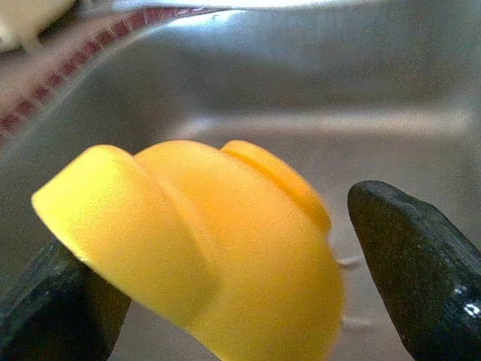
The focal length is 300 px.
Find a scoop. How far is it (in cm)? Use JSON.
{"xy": [207, 233], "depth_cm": 7.0}
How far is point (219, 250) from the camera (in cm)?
7.0
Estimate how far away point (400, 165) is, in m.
0.289
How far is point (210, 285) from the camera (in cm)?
6.6
